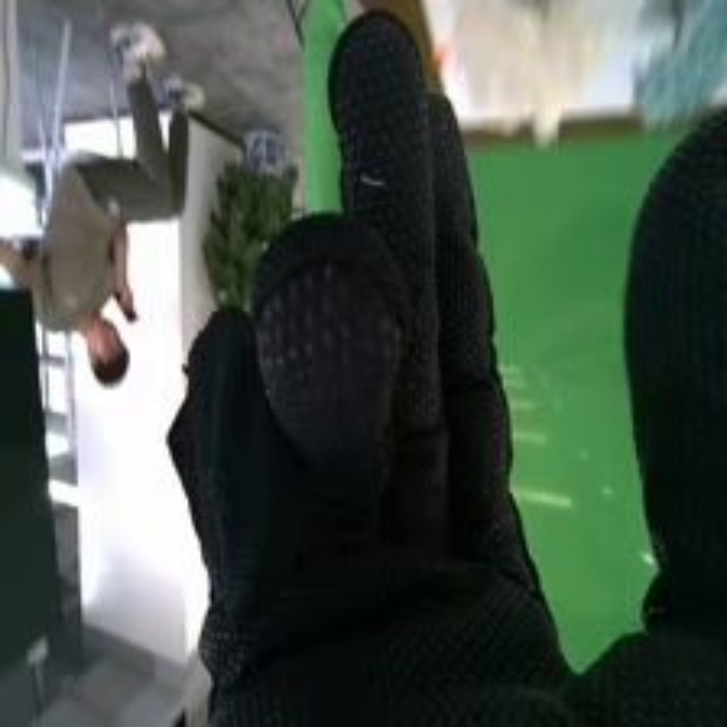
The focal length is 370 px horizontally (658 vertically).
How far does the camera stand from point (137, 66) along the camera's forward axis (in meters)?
1.930

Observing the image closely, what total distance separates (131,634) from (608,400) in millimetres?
3194

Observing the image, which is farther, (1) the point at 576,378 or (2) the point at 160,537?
(2) the point at 160,537

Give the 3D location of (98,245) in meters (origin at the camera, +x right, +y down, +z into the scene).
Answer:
(-1.488, -0.362, 2.017)

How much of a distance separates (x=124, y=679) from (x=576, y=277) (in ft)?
10.128

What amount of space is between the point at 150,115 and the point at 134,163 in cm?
17.4

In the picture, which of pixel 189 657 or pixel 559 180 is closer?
pixel 559 180

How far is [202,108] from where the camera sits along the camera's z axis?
2.407m

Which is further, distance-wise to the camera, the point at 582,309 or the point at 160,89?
the point at 160,89

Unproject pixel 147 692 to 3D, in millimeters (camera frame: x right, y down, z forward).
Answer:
(-1503, 1280, 2489)

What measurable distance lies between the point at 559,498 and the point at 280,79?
6.356ft

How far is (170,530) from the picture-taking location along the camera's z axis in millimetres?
2640

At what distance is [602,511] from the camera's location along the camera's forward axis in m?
0.970

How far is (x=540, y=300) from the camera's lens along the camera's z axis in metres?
0.974

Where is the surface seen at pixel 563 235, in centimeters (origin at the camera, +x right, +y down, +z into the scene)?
(51.3, -18.5, 95.3)

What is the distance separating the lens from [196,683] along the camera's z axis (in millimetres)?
2664

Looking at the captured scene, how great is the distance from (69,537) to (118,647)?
629 mm

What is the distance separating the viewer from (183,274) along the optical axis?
2532mm

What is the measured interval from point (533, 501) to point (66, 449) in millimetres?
3357

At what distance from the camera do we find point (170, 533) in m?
2.641

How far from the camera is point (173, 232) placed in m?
2.537
